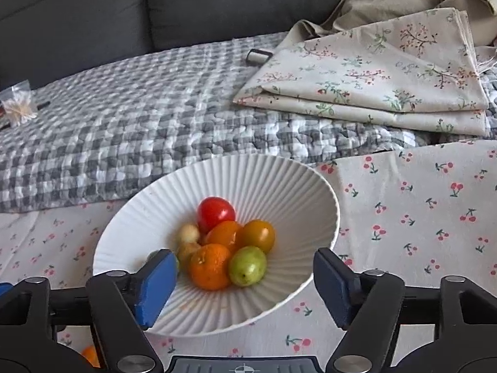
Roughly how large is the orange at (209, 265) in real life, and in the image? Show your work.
Physical size ~ 3.8 cm
Endpoints: (208, 290), (211, 243)
Size in pixels = sqrt((211 - 208)**2 + (290 - 243)**2) = 47 px
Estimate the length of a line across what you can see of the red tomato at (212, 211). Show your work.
Physical size ~ 3.4 cm
Endpoints: (197, 219), (230, 204)
Size in pixels = sqrt((230 - 197)**2 + (219 - 204)**2) = 36 px
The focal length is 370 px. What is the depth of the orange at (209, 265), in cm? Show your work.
Depth = focal length * physical size / size in pixels = 370 * 3.8 / 47 = 29.9 cm
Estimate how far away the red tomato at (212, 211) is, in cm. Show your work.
Depth = focal length * physical size / size in pixels = 370 * 3.4 / 36 = 34.9 cm
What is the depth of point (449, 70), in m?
0.412
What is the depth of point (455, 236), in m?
0.272
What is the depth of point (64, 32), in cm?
92.3
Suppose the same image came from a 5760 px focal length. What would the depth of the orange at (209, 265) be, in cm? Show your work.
Depth = focal length * physical size / size in pixels = 5760 * 3.8 / 47 = 465.7 cm
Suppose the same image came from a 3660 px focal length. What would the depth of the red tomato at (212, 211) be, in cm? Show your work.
Depth = focal length * physical size / size in pixels = 3660 * 3.4 / 36 = 345.7 cm
